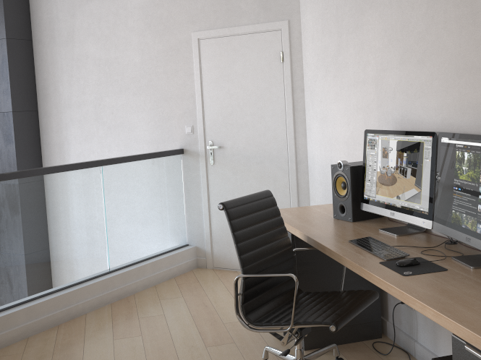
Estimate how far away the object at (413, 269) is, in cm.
267.3
